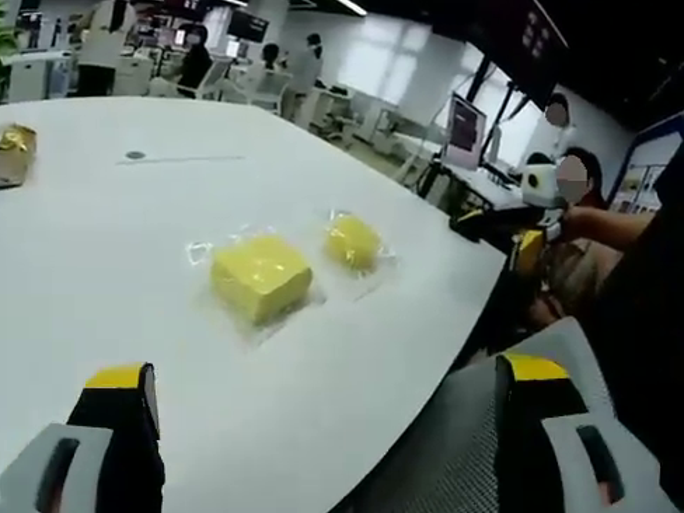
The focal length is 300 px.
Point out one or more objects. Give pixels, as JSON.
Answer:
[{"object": "white table", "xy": [41, 297]}]

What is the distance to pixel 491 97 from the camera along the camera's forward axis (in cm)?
372.5

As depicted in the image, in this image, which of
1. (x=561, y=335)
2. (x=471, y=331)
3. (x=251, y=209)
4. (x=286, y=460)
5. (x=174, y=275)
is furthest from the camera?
(x=251, y=209)

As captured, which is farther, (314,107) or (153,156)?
(314,107)

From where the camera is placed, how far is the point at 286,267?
0.992ft

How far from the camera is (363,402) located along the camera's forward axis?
9.89 inches

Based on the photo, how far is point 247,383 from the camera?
224 mm

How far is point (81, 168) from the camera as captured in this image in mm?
337

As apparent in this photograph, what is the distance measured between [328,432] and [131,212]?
35.4 cm

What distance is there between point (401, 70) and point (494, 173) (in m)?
3.85

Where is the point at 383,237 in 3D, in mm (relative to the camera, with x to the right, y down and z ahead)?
(76, -34, 545)

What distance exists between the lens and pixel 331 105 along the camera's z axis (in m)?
4.45

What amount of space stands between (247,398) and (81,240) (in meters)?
0.26

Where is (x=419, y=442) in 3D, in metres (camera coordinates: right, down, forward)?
(0.076, 0.180, 0.239)

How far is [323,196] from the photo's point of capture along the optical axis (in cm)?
59.2

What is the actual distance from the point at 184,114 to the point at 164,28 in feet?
9.51

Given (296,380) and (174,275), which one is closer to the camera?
(296,380)

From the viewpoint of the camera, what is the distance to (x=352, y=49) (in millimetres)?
4618
